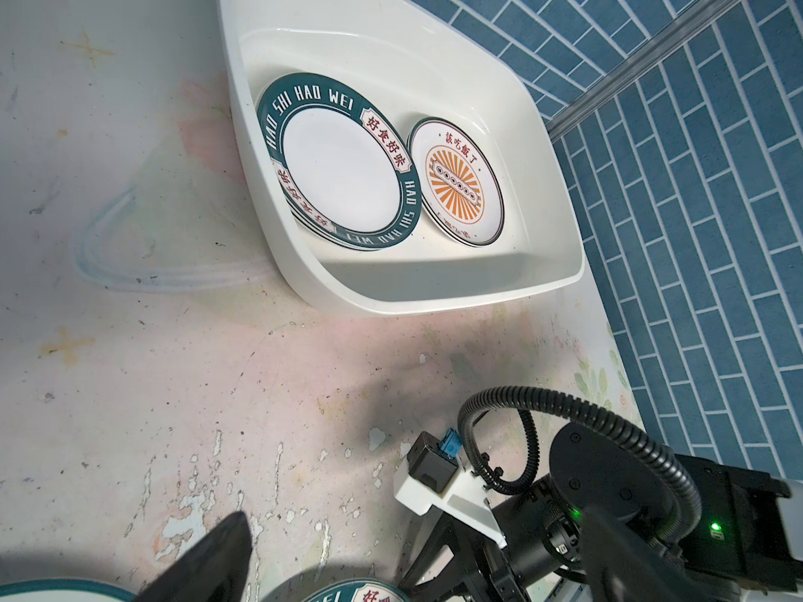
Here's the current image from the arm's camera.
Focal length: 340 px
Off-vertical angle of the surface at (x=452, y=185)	84°
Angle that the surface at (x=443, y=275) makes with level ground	2°
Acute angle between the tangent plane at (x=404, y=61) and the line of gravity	18°
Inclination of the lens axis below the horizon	50°
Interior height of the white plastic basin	9 cm
